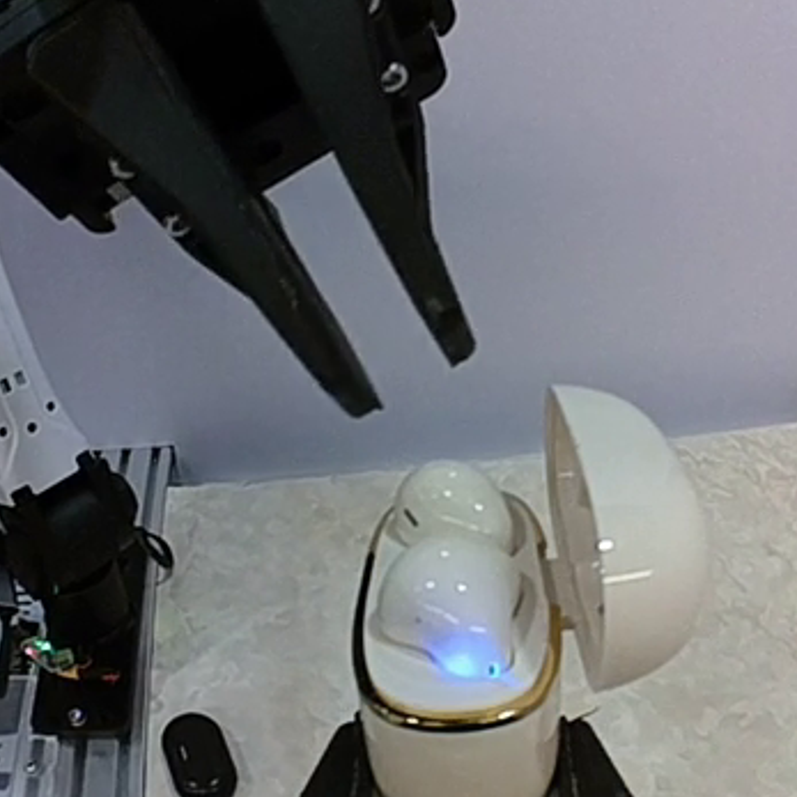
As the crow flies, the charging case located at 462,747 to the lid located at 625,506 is 0.03 m.
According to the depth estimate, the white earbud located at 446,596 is 0.07 m from the camera.
